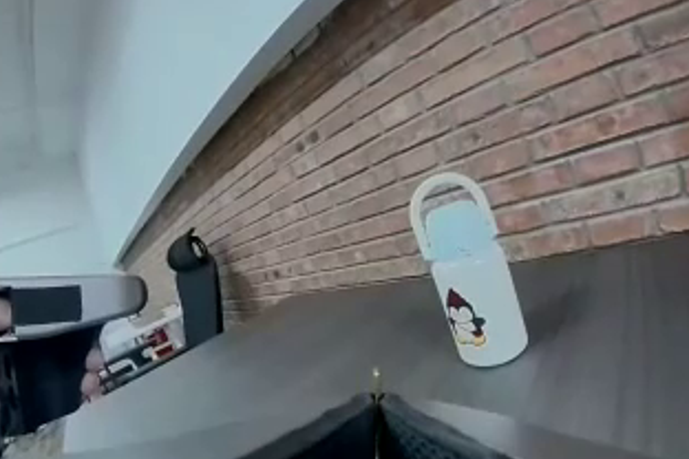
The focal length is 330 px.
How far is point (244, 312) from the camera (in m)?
1.508
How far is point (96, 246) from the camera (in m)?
3.424
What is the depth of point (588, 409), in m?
0.241
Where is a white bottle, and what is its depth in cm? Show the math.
Position in the image: (458, 232)
Edge pixels: (435, 280), (504, 257)
Apparent size = sqrt((504 - 435)^2 + (280 - 257)^2) = 73 px
Actual size ≈ 7.8 cm
Depth = focal length * actual size / apparent size = 330 * 7.8 / 73 = 35.3 cm
